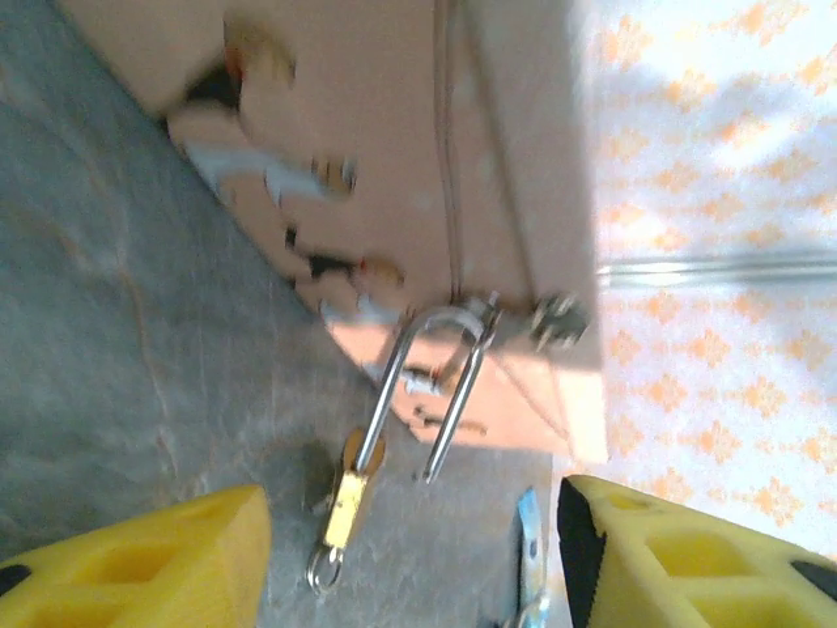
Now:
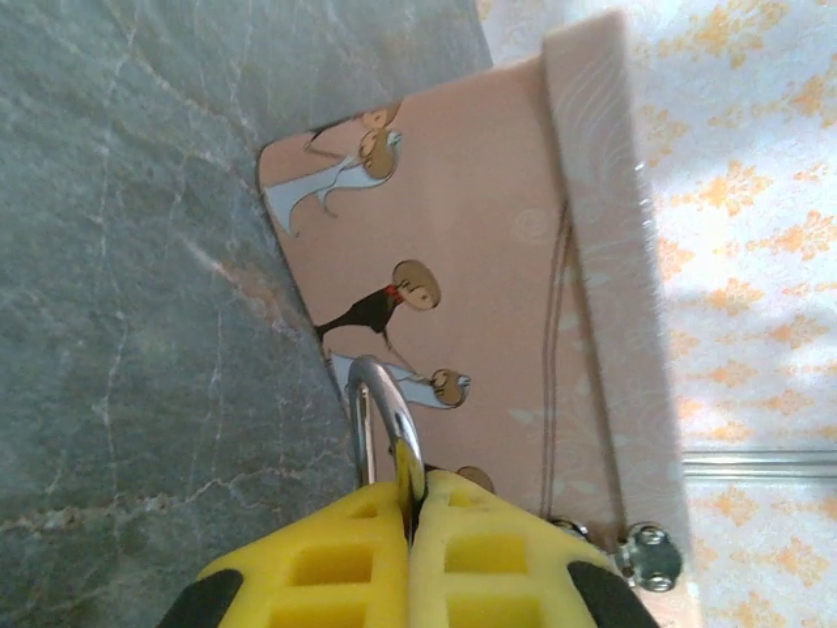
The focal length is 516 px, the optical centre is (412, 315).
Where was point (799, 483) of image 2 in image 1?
[720, 286]
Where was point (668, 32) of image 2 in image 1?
out of view
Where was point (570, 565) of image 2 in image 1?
on the gripper
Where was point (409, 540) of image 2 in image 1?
on the gripper
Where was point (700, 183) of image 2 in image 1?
out of view
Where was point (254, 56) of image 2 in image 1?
out of view
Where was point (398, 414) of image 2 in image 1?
moved
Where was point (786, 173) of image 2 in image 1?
out of view
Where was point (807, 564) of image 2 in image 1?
[713, 350]
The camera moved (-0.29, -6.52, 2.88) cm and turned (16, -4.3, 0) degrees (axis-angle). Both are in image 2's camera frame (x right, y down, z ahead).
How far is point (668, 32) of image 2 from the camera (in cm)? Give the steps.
Match in image 1: out of view, so can't triangulate
Depth by eye: about 36.7 cm
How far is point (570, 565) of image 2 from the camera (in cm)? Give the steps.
Match in image 1: it moves with the camera, so can't triangulate
Depth by eye: about 6.2 cm
